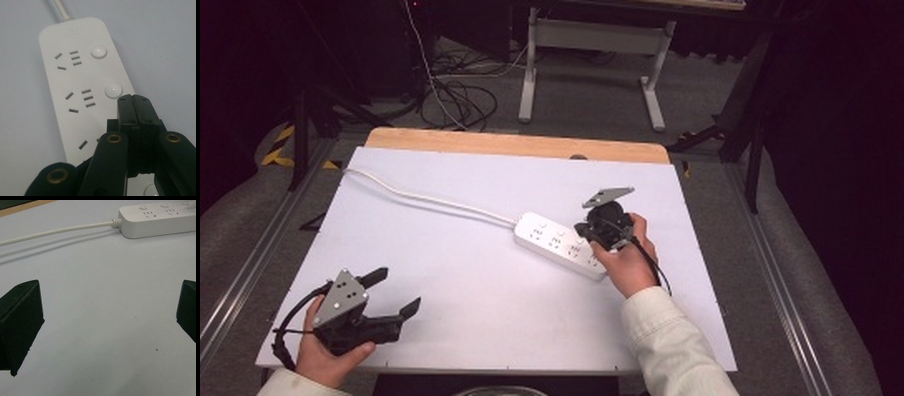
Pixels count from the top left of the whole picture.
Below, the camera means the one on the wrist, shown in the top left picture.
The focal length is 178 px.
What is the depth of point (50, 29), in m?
0.172
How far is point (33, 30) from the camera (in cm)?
21.0
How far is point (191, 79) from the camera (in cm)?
19.3
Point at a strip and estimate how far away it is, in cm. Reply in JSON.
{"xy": [74, 82], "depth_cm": 15.0}
